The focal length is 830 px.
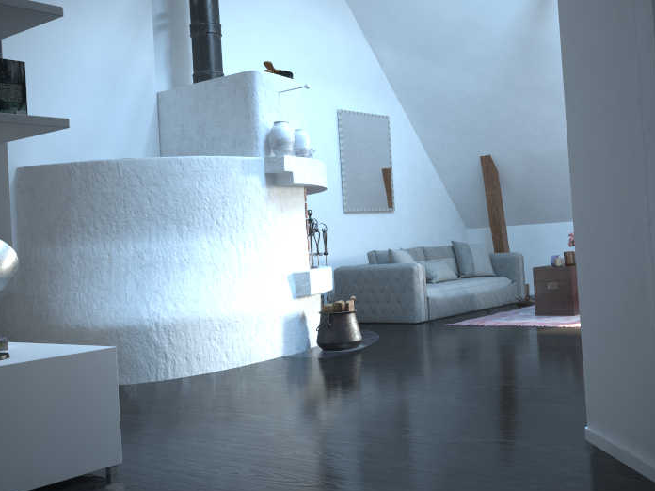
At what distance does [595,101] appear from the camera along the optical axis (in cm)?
304

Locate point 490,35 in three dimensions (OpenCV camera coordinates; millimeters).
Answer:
(1837, -2369, 9228)

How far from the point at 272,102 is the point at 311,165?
0.61 meters

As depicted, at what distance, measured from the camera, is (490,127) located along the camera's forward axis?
1018cm

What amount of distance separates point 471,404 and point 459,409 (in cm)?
12

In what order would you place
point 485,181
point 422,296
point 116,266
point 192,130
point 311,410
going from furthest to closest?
point 485,181, point 422,296, point 192,130, point 116,266, point 311,410

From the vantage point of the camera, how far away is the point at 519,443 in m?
3.40

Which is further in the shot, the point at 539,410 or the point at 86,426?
the point at 539,410

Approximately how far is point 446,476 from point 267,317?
3.66 meters

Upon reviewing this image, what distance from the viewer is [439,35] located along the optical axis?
957cm

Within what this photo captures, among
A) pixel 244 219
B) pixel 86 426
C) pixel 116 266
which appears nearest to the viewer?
pixel 86 426

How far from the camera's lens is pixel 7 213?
6.46 meters

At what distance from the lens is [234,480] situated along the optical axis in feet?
10.5

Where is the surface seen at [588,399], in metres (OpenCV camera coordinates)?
(1.05, 0.62, 3.33)

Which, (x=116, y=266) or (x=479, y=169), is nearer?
(x=116, y=266)

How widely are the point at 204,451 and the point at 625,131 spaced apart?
2208 millimetres

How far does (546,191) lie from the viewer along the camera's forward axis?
10479mm

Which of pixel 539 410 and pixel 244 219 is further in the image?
pixel 244 219

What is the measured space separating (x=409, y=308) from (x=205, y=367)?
296 centimetres

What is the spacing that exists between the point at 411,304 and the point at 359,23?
3662mm

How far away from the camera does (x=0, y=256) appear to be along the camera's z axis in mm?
3348

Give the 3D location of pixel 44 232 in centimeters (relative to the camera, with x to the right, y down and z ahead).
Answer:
(-209, -10, 637)

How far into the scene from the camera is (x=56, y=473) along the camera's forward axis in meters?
3.25
